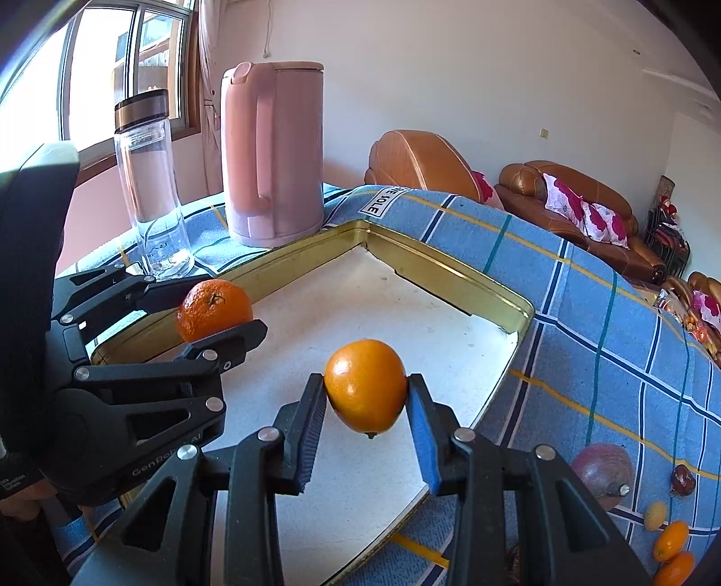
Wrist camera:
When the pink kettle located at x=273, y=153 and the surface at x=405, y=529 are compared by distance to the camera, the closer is the surface at x=405, y=529.
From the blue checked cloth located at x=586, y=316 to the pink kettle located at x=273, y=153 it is 0.367 meters.
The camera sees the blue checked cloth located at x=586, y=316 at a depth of 0.220 meters.
